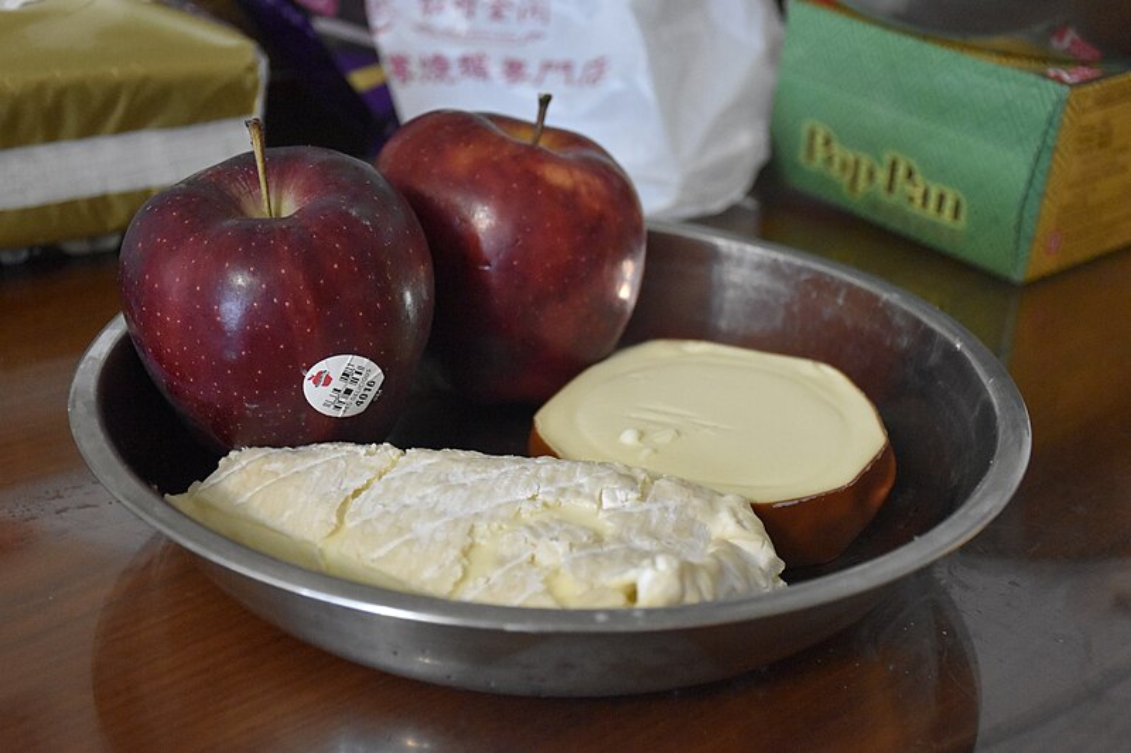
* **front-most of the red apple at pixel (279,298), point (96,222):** The red apple at pixel (279,298).
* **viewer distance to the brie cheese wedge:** 424 mm.
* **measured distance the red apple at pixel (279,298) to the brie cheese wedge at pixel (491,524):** 82 mm.
